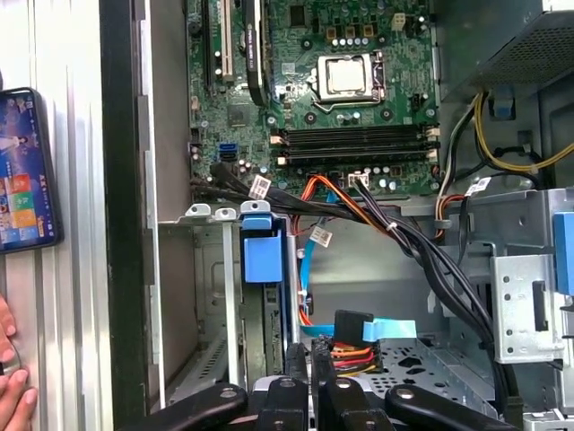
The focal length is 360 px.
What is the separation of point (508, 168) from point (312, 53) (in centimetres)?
21.2

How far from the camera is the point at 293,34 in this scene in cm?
35.3

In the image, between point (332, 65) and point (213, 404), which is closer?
point (213, 404)

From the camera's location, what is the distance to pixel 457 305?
236 mm

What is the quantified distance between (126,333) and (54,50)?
0.344 metres

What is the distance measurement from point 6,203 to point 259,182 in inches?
11.08

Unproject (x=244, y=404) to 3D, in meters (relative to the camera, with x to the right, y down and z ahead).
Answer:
(-0.012, 0.054, 0.102)

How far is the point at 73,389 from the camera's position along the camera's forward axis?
37.0 centimetres

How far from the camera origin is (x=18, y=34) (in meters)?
0.376

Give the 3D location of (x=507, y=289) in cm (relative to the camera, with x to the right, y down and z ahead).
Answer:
(12.5, 4.0, 19.9)

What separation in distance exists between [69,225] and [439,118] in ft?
1.307

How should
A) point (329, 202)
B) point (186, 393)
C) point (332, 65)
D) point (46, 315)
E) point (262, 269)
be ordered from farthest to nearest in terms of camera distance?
1. point (46, 315)
2. point (332, 65)
3. point (329, 202)
4. point (186, 393)
5. point (262, 269)

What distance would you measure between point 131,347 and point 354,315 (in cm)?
12.3

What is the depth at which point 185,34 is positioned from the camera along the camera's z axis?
14.07 inches

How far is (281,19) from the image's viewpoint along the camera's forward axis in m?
0.354

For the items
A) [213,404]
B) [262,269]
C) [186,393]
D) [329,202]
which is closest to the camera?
[213,404]

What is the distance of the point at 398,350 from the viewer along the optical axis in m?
0.341

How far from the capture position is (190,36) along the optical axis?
1.164ft

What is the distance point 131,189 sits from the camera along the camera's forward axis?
19.3 centimetres

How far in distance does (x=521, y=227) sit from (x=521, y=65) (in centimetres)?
14.4

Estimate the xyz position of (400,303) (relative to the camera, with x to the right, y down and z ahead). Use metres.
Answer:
(0.116, 0.086, 0.361)

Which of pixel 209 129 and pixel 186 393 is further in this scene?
pixel 209 129

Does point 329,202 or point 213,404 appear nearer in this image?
point 213,404
